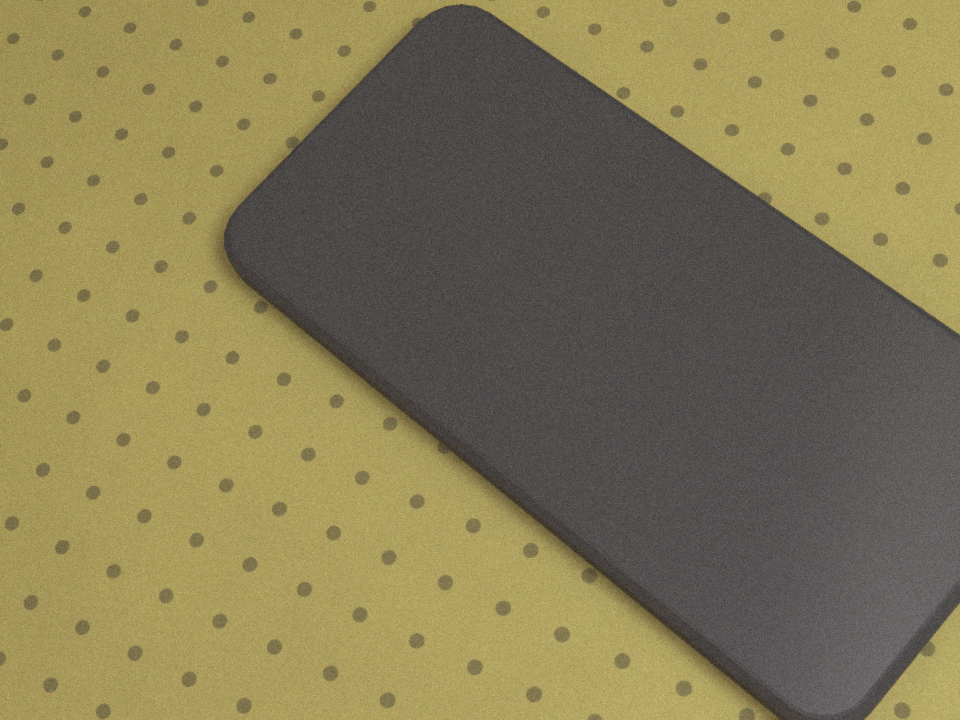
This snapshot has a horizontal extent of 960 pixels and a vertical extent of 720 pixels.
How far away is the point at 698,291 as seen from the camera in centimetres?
29.8

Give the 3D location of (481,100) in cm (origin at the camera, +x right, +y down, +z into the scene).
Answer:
(0.0, -4.8, 31.9)

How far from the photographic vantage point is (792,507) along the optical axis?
11.07 inches

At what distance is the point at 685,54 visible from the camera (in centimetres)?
32.6

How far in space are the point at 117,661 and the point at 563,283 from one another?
102 mm

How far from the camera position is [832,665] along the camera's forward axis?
271 millimetres

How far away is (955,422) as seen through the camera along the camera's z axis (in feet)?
0.928

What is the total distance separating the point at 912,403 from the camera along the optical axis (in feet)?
0.936

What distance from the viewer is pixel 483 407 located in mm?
295

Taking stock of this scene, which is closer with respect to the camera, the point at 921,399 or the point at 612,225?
the point at 921,399

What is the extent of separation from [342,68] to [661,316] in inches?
3.38

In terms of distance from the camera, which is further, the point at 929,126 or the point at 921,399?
the point at 929,126

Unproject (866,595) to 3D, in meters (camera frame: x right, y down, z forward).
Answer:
(0.062, 0.038, 0.274)

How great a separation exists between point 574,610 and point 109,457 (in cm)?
9.0

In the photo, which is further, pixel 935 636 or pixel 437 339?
pixel 437 339

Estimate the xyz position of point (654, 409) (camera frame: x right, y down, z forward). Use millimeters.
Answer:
(30, 8, 291)

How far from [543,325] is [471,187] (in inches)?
1.22

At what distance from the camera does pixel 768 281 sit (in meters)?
0.297

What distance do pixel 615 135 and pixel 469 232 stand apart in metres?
0.032

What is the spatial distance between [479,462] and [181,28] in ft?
0.380

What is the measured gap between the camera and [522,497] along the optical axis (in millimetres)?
289
